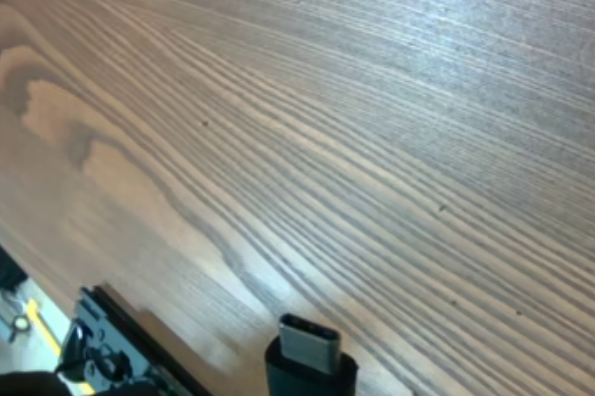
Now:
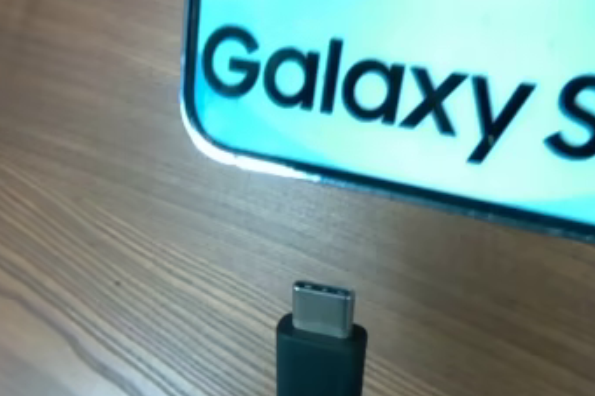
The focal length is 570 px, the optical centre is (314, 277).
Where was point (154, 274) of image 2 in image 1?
[241, 111]
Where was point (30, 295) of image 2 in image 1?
[128, 141]
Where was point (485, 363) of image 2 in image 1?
out of view
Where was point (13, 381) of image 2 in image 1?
[116, 229]
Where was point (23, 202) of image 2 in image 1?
[119, 40]
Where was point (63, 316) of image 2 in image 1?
[157, 162]
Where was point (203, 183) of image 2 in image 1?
out of view
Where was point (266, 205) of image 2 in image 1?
[364, 16]
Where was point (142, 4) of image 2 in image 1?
out of view
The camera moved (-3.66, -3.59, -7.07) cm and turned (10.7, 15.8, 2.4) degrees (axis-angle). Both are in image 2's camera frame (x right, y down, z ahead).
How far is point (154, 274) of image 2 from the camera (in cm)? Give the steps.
In image 1: (241, 111)
Lens distortion: small
With the camera's turn undone = (241, 111) rotated by (-10.7, -15.8, -2.4) degrees = (71, 221)
Parallax in x = 71 - 154 = -83 px
Pixels from centre = 71 - 314 = -243 px
Depth = (focal length × move right - pixels from centre × move ahead) / parallax = (570 × (-3.66) - (-243) × (-7.07)) / (-83) = (-2086.2 - 1718.01) / (-83) = -3804.21 / (-83) = 45.8 cm
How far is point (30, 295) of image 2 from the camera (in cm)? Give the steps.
In image 1: (128, 141)
Lens distortion: small
With the camera's turn undone = (128, 141) rotated by (-10.7, -15.8, -2.4) degrees = (-65, 251)
Parallax in x = -65 - 30 = -95 px
Pixels from centre = -65 - 314 = -379 px
Depth = (focal length × move right - pixels from centre × move ahead) / parallax = (570 × (-3.66) - (-379) × (-7.07)) / (-95) = (-2086.2 - 2679.53) / (-95) = -4765.73 / (-95) = 50.2 cm
